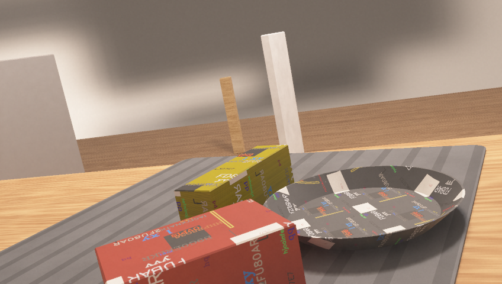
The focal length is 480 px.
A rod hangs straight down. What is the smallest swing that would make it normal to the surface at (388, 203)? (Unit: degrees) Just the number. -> 0
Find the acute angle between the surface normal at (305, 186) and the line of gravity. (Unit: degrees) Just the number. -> 43
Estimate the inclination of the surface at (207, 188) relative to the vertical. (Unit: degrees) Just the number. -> 88
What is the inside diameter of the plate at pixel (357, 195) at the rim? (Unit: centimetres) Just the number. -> 13.8
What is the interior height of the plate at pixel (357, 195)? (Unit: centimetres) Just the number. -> 1.4
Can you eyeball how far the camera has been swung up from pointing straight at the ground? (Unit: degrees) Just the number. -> 78
